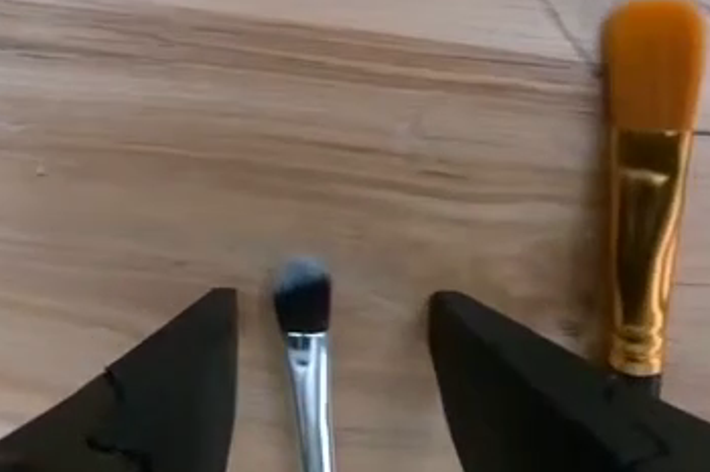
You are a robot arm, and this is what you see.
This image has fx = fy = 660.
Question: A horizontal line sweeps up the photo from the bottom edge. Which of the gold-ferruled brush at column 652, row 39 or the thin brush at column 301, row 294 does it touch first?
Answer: the thin brush

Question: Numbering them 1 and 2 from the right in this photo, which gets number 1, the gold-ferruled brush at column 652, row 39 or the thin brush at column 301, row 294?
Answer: the gold-ferruled brush

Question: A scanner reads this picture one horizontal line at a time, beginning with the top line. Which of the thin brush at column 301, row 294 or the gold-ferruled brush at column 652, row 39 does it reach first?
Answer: the gold-ferruled brush

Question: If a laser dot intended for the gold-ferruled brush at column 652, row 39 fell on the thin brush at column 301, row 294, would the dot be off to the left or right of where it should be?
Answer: left

